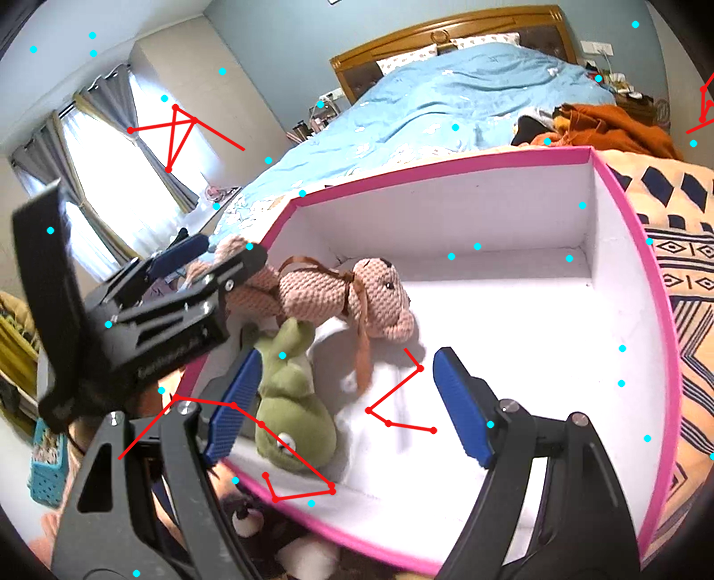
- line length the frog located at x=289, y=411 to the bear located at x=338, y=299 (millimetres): 90
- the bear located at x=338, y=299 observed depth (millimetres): 205
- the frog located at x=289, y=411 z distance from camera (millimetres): 177
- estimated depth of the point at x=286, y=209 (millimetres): 273
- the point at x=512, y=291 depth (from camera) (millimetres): 203
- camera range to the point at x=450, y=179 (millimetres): 195
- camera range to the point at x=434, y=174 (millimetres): 198
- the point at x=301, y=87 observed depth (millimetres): 2010
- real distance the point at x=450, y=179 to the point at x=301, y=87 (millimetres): 2499
